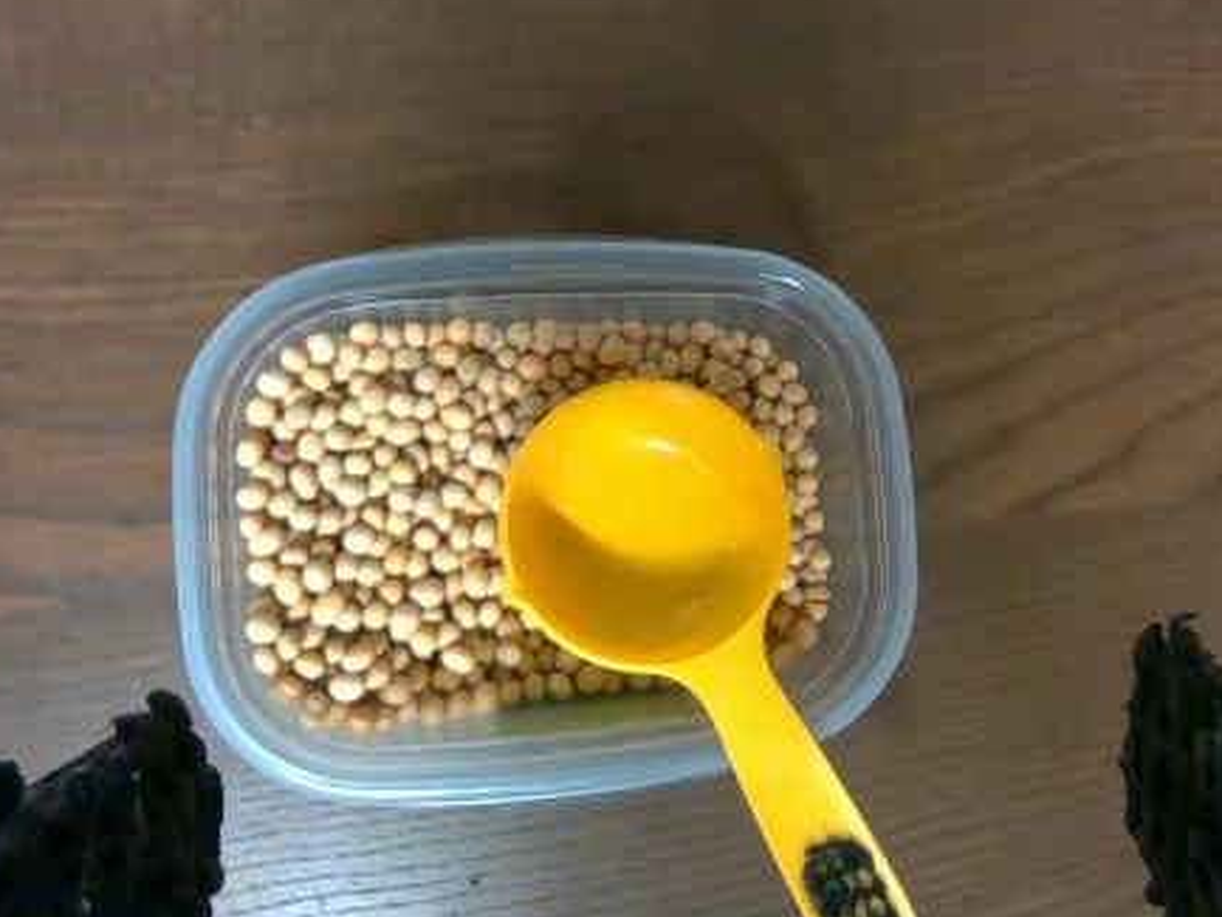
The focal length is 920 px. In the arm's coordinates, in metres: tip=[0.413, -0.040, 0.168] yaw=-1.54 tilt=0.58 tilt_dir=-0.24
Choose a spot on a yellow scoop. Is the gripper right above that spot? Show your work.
Yellow scoop: pixel (642, 498)
Going straight down, the gripper lands at: (547, 646)
Offset right in the picture ≈ 0.020 m
Offset up in the picture ≈ 0.034 m
Picture right, in the arm's axes = (cos(yaw), sin(yaw)) = (cos(-1.54), sin(-1.54)) = (0.031, -1.000)
Picture up, in the arm's axes = (-sin(yaw), cos(yaw)) = (1.000, 0.031)
Move = offset right × picture right + offset up × picture up = 0.020 × (0.031, -1.000) + 0.034 × (1.000, 0.031) = (0.035, -0.019) m
New position = tip + move = (0.413, -0.040) + (0.035, -0.019) = (0.448, -0.059) m
Distance to move = √(0.035² + (-0.019)²) = 0.040 m
Lined up (within 0.02 m)? 0.040 ≥ 0.02, so no
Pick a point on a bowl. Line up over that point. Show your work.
Bowl: pixel (554, 749)
Going straight down, the gripper lands at: (547, 646)
Offset right in the picture ≈ 0.001 m
Offset up in the picture ≈ -0.021 m
Picture right, in the arm's axes = (cos(yaw), sin(yaw)) = (cos(-1.54), sin(-1.54)) = (0.031, -1.000)
Picture up, in the arm's axes = (-sin(yaw), cos(yaw)) = (1.000, 0.031)
Move = offset right × picture right + offset up × picture up = 0.001 × (0.031, -1.000) + (-0.021) × (1.000, 0.031) = (-0.021, -0.002) m
New position = tip + move = (0.413, -0.040) + (-0.021, -0.002) = (0.392, -0.042) m
Distance to move = √((-0.021)² + (-0.002)²) = 0.021 m
Already lined up (within 0.02 m)? 0.021 ≥ 0.02, so no
